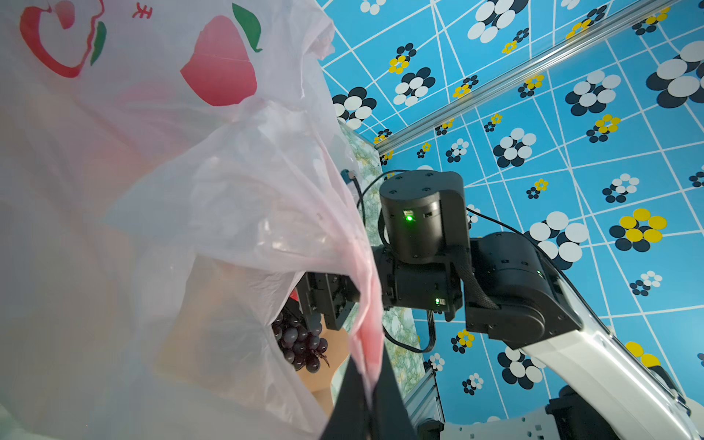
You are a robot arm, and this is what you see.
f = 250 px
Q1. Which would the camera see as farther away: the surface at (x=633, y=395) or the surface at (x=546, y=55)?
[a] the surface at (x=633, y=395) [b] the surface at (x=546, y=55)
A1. [b] the surface at (x=546, y=55)

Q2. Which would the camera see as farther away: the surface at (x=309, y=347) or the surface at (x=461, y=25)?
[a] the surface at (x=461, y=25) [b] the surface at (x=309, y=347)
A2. [a] the surface at (x=461, y=25)

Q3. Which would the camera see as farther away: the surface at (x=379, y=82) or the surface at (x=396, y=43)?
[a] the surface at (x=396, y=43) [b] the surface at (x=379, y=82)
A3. [b] the surface at (x=379, y=82)

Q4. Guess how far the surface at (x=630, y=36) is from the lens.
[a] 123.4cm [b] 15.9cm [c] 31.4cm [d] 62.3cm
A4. [d] 62.3cm

